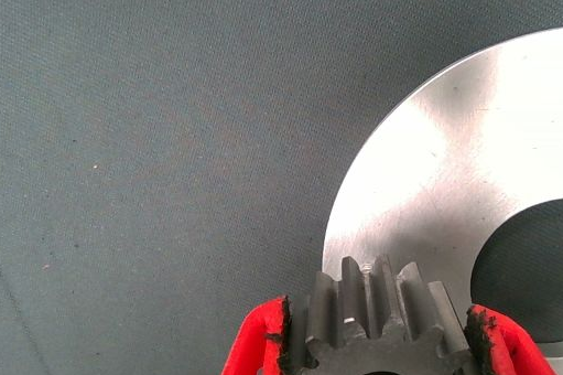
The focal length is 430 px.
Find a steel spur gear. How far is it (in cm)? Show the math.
Location: (381, 359)
Endpoints: (293, 364), (472, 361)
Apparent size = sqrt((472 - 293)^2 + (364 - 361)^2) = 179 px
True size ≈ 3.3 cm
Depth = focal length * true size / apparent size = 430 * 3.3 / 179 = 7.9 cm
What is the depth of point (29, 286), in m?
0.152
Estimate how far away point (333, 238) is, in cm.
12.8
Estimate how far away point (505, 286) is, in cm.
13.6
